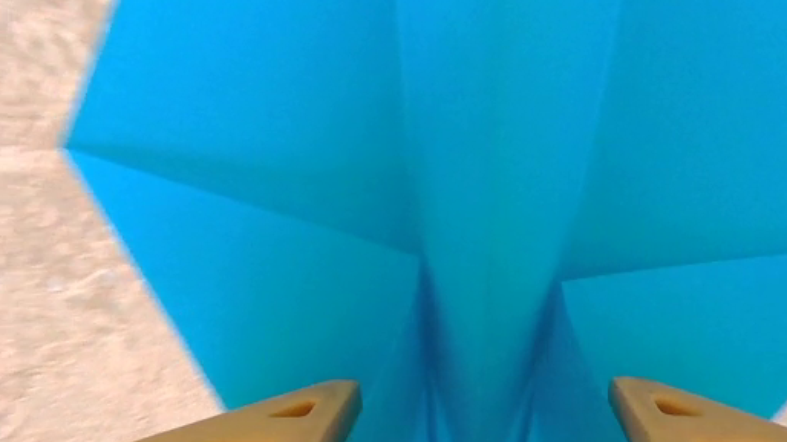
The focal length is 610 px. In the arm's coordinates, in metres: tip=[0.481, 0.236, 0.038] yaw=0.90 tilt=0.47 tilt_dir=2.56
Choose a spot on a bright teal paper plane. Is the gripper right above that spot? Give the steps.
Bright teal paper plane: pixel (483, 123)
Where the gripper would land: (488, 393)
Error right in the picture: about -0.001 m
Error up in the picture: about 0.044 m
Picture right, in the arm's axes = (cos(yaw), sin(yaw)) = (cos(0.90), sin(0.90)) = (0.622, 0.783)
Picture up, in the arm's axes = (-sin(yaw), cos(yaw)) = (-0.783, 0.622)
Move = error right * picture right + error up * picture up = -0.001 * (0.622, 0.783) + 0.044 * (-0.783, 0.622) = (-0.035, 0.027) m
Goal = tip + move = (0.481, 0.236) + (-0.035, 0.027) = (0.446, 0.263) m
Distance to move = sqrt((-0.035)^2 + 0.027^2) = 0.044 m
Lined up (within 0.02 m)? 0.044 >= 0.02, so no
